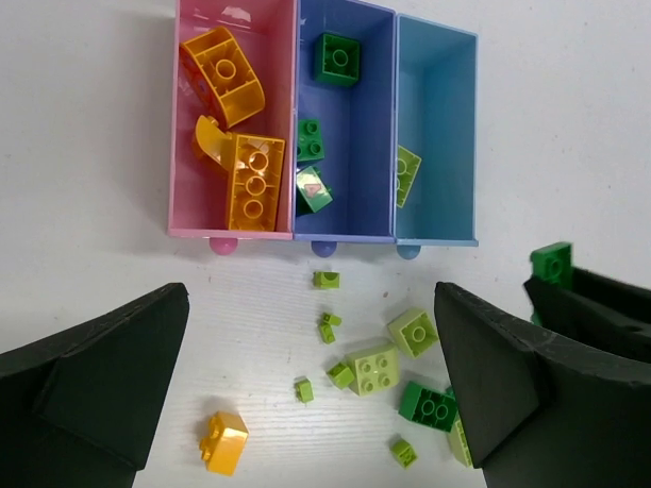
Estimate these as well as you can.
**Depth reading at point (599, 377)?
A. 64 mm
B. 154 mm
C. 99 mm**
A. 64 mm

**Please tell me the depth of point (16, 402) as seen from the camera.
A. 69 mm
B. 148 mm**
A. 69 mm

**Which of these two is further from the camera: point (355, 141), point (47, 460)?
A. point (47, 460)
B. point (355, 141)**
B. point (355, 141)

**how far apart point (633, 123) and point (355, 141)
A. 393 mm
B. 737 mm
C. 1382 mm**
A. 393 mm

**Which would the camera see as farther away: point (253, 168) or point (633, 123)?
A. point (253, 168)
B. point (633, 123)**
B. point (633, 123)

